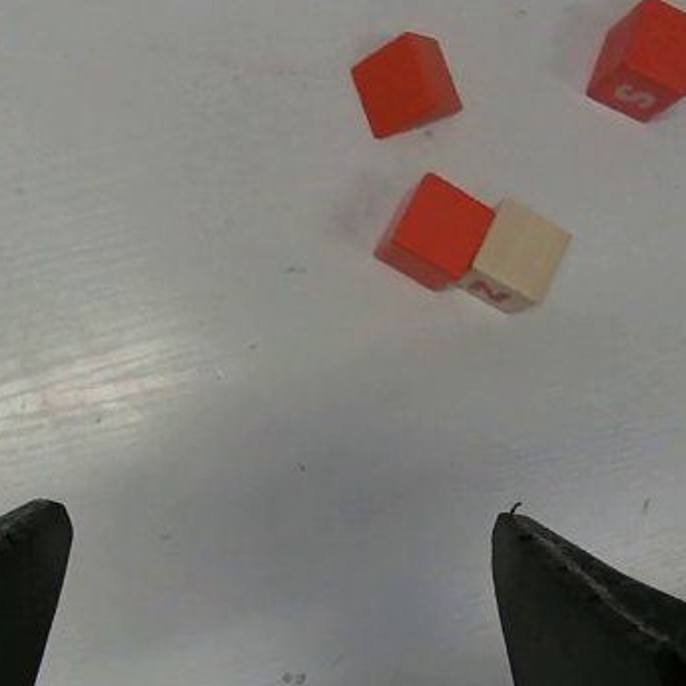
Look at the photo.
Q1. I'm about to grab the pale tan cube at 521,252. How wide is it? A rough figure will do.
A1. 0.03 meters

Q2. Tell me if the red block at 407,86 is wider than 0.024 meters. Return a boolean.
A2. true

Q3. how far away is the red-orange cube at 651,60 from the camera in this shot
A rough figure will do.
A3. 0.29 meters

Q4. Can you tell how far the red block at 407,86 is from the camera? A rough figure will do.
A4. 0.29 meters

